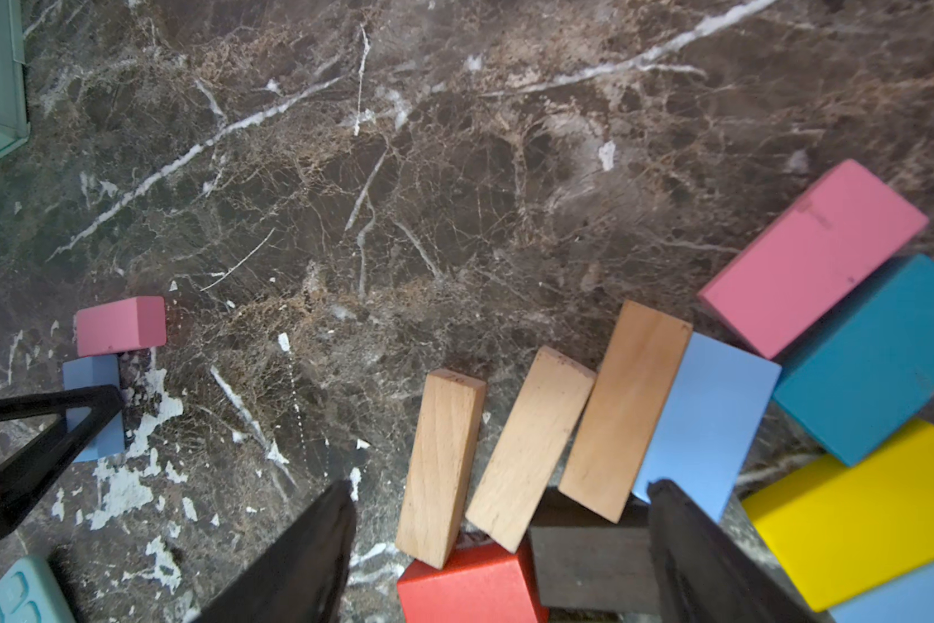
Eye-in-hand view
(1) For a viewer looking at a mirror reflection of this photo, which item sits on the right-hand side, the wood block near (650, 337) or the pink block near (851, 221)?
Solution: the wood block
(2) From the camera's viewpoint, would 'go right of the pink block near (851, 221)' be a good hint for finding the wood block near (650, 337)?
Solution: no
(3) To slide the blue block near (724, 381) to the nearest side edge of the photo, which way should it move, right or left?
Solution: right
